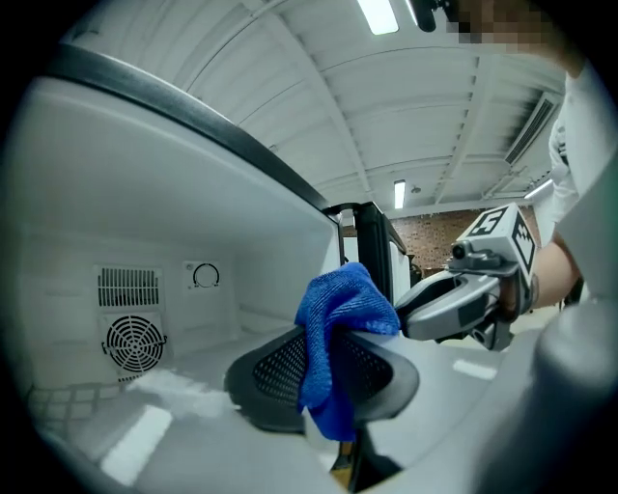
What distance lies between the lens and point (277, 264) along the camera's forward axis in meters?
0.201

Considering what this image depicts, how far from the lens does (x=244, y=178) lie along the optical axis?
69mm

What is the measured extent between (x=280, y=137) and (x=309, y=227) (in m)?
2.179

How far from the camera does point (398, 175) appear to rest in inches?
91.17

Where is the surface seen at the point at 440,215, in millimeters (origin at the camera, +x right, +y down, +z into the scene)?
(3002, -844, 2783)

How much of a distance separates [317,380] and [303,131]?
2219 mm

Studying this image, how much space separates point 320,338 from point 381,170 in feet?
9.464

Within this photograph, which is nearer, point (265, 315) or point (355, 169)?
point (265, 315)

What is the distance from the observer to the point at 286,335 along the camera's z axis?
0.083 m

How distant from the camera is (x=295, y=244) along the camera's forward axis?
0.611 feet

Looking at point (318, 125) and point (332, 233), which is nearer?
point (332, 233)

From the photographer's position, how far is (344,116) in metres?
1.356

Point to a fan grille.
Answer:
(133,342)

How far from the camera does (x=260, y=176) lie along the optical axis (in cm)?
7.4

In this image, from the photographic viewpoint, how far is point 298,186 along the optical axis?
10.6 cm

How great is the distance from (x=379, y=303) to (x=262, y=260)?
0.179m

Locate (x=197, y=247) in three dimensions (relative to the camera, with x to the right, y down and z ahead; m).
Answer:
(-0.188, -0.006, 0.197)

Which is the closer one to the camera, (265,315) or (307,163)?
(265,315)

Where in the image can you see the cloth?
(337, 309)
